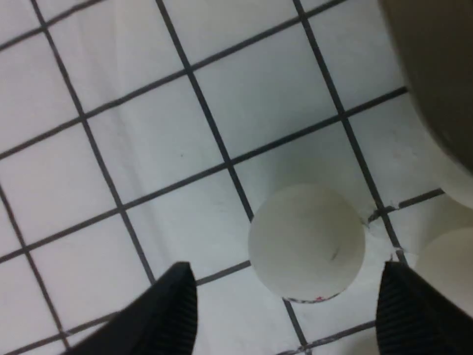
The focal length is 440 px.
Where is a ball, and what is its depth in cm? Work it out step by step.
Location: (307, 242)
Opposite edges: (291, 185), (327, 300)
Span in pixels = sqrt((327 - 291)**2 + (300 - 185)**2) = 121 px
Real span ~ 3.9 cm
Depth = focal length * real span / span in pixels = 440 * 3.9 / 121 = 14.2 cm
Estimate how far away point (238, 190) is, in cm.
17.4
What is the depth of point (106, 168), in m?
0.178
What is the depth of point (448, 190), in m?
0.150
